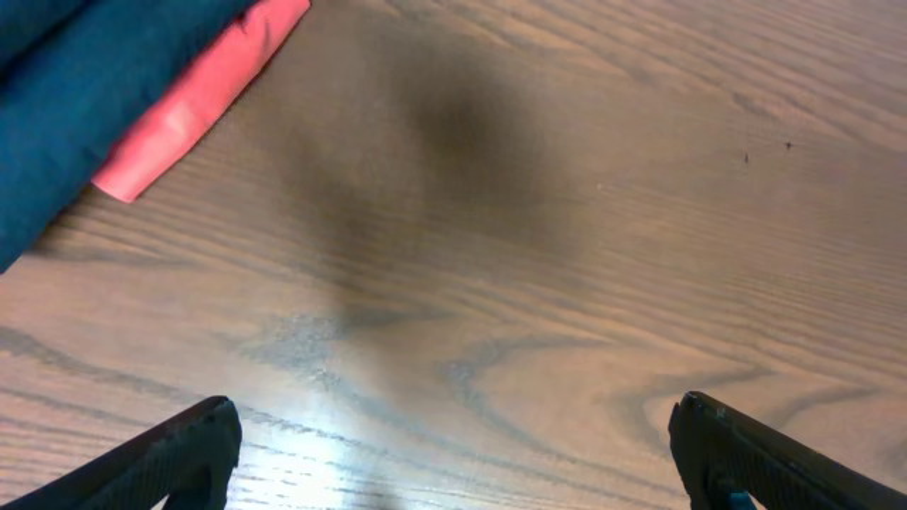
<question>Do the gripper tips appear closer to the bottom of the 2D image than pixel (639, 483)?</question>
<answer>no</answer>
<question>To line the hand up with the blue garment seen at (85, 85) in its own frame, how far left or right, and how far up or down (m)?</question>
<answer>0.16 meters to the left and 0.05 meters up</answer>
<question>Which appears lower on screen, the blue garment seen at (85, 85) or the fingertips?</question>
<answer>the fingertips</answer>
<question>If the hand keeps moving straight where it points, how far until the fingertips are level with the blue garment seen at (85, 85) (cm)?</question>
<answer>14 centimeters</answer>
